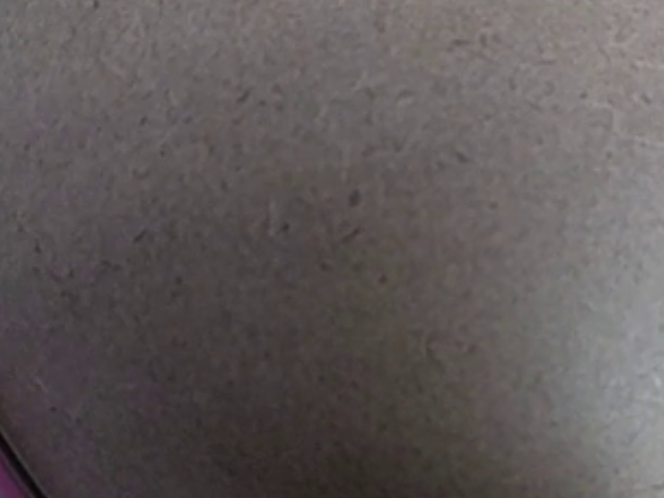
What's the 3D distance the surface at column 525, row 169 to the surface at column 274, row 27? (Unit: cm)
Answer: 3.4 centimeters.
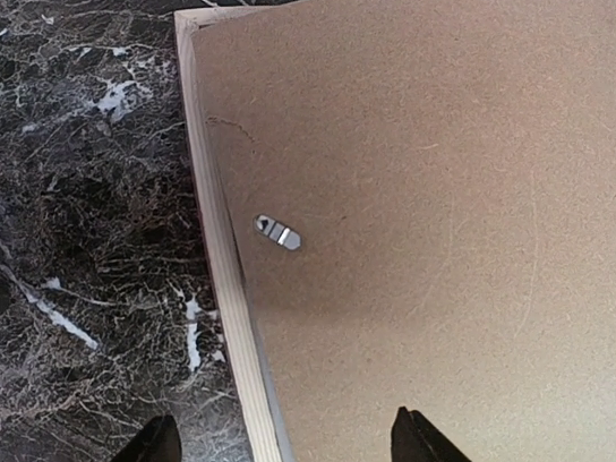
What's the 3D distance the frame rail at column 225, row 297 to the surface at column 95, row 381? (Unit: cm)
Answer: 8.6 centimeters.
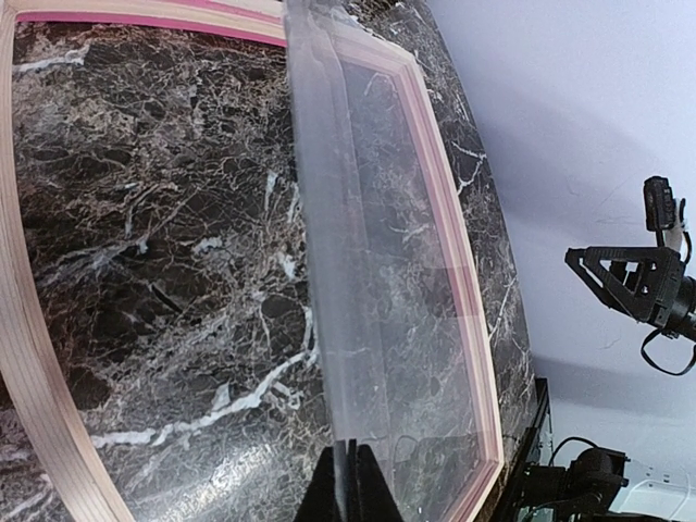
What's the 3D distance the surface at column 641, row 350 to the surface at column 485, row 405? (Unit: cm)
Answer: 36.2 centimeters.
